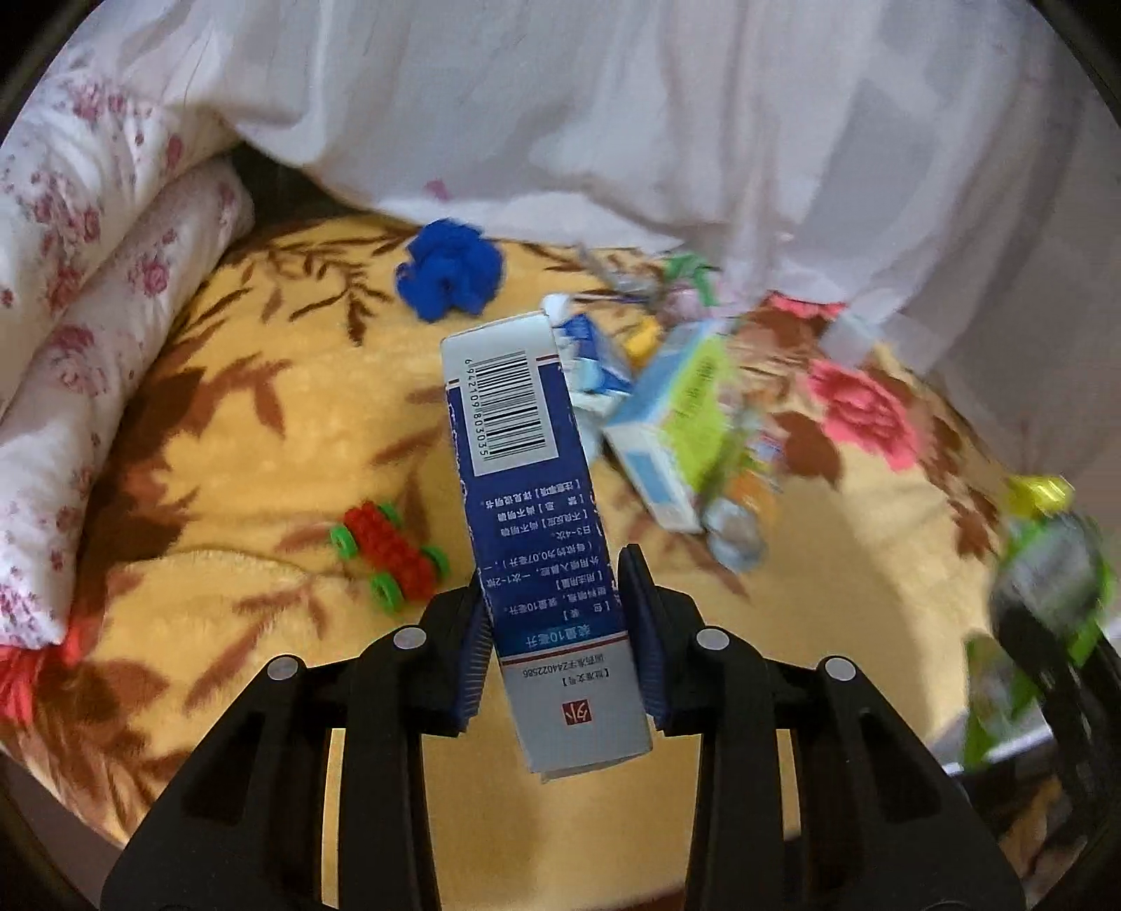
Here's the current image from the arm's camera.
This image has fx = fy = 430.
Q: Which would the camera see as farther away: the crushed blue carton located at 562,643 or the blue cloth?
A: the blue cloth
Q: Compute the norm of the vector from the blue cloth located at 457,267 to the crushed blue carton located at 562,643. Round it.
A: ~31 centimetres
Q: need width of the crushed blue carton located at 562,643
Round it.
A: ~3 centimetres
